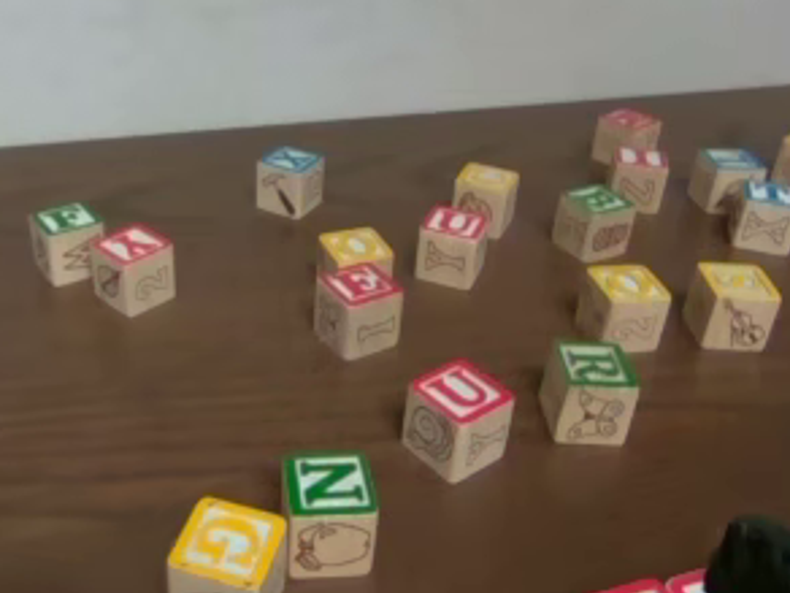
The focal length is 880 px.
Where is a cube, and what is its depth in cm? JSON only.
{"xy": [223, 564], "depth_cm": 26.5}
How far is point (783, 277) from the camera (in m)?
0.47
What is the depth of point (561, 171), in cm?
57.9
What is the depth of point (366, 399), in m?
0.38
